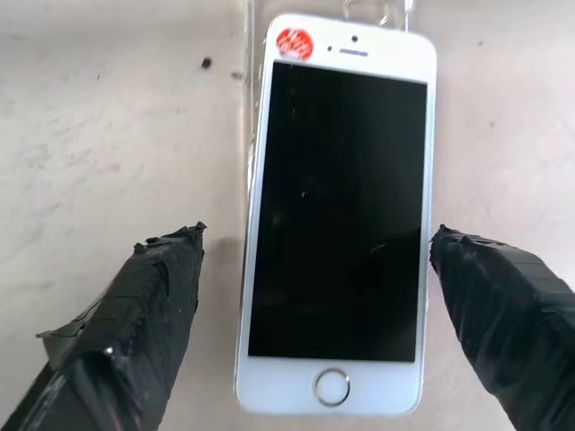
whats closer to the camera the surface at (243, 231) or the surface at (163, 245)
surface at (163, 245)
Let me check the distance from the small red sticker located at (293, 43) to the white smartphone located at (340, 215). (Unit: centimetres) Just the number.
5.4
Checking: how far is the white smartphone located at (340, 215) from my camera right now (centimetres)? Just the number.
10.5
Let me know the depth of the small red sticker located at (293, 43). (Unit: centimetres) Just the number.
10.6
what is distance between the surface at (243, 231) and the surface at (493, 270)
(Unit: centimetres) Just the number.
7.0
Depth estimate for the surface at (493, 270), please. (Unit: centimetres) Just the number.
7.3
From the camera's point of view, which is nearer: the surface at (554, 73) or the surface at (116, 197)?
surface at (116, 197)
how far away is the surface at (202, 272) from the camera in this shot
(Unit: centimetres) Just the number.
11.1
